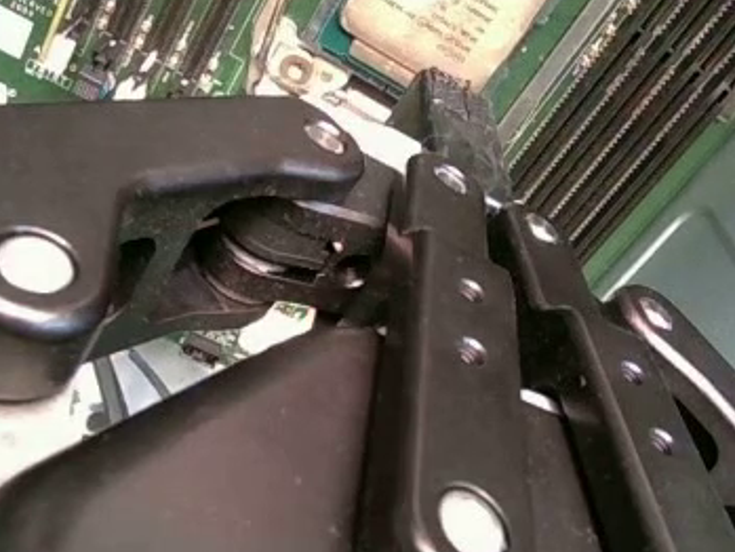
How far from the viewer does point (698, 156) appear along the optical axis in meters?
0.240

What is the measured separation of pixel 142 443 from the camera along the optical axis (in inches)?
2.67

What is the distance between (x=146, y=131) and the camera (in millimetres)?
97

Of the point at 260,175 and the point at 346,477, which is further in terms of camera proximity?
the point at 260,175

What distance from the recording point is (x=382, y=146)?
0.463ft

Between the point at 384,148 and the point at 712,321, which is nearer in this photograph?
the point at 384,148

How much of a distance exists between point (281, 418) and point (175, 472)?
13 mm

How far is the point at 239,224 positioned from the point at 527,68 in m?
0.136

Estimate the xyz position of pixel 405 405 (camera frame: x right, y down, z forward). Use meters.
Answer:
(0.003, 0.012, 0.077)

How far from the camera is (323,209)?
0.374 ft

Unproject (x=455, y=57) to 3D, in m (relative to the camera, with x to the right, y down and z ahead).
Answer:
(0.023, -0.057, 0.217)

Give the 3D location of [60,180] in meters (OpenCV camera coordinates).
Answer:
(-0.030, -0.009, 0.082)

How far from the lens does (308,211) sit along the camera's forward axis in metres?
0.113

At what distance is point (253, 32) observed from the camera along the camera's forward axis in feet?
0.724

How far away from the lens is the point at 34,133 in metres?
0.086

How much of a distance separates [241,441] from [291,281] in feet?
0.156

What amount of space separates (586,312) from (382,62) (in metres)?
0.129

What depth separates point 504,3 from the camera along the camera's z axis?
0.683ft

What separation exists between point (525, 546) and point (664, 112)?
7.40 inches

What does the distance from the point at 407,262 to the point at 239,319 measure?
0.029 metres

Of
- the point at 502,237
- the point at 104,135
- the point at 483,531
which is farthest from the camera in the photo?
the point at 502,237

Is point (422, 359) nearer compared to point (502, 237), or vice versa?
point (422, 359)

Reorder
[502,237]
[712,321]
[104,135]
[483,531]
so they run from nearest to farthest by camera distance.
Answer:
1. [483,531]
2. [104,135]
3. [502,237]
4. [712,321]
